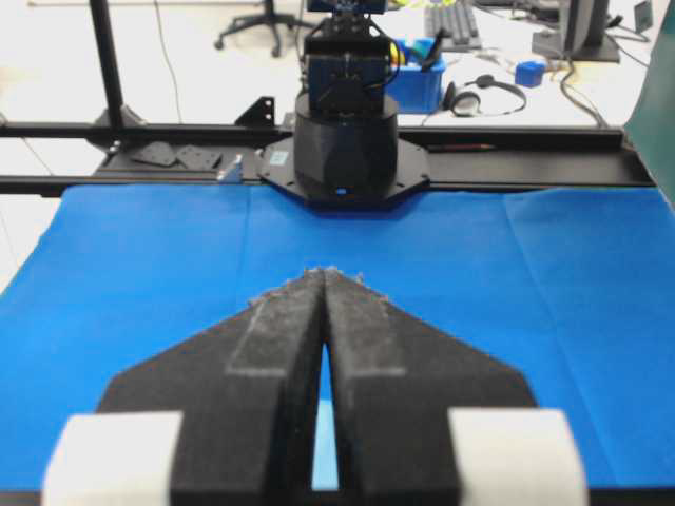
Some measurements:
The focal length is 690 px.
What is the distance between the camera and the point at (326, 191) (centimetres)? 74.4 centimetres
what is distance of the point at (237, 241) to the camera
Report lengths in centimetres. 70.0 centimetres
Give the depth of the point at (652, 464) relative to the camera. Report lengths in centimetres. 47.5 centimetres
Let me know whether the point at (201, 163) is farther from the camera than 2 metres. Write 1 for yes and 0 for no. 0
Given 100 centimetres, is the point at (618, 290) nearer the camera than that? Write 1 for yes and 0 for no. 1
